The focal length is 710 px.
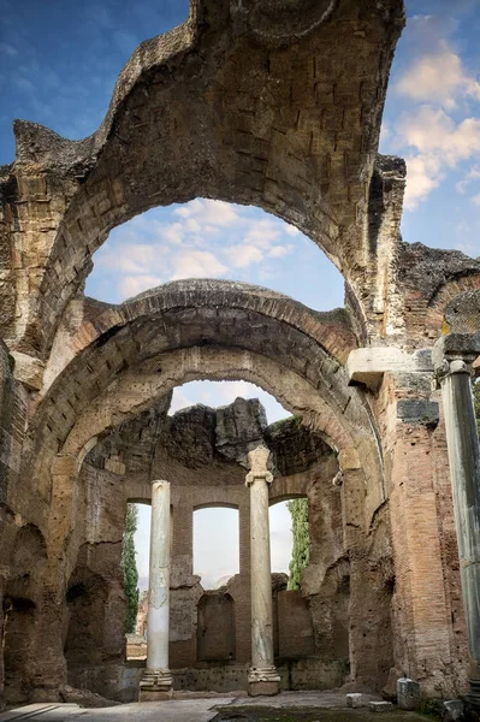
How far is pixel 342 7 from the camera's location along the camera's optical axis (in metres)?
8.54

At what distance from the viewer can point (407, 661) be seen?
29.0 ft

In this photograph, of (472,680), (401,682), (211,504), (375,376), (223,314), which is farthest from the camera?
(211,504)

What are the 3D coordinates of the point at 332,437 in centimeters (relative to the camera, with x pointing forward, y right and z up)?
(1263, 165, -136)

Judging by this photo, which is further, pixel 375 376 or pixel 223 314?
pixel 223 314

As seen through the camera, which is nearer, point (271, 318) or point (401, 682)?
point (401, 682)

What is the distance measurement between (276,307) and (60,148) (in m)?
4.18

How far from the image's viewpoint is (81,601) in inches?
632

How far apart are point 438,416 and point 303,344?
3.15 m

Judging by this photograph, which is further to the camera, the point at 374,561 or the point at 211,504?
the point at 211,504

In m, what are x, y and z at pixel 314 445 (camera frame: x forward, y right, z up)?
(17.22, 1.81, -2.06)

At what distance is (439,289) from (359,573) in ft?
16.1

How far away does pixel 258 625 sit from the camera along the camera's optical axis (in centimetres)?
1291

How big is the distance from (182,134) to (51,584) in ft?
23.9

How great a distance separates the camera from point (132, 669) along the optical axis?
16.1 meters

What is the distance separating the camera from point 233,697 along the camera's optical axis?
39.7 feet

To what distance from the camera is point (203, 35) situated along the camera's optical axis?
8844mm

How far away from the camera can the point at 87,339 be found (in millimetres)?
11203

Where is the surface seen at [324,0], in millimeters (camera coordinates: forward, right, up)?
(8484, 1009, 4315)

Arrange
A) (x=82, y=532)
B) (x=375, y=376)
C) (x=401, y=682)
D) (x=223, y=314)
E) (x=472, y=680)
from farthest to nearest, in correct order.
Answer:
1. (x=82, y=532)
2. (x=223, y=314)
3. (x=375, y=376)
4. (x=401, y=682)
5. (x=472, y=680)

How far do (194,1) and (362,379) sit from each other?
5.47m

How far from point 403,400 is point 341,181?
3.28 m

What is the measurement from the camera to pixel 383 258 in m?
10.4
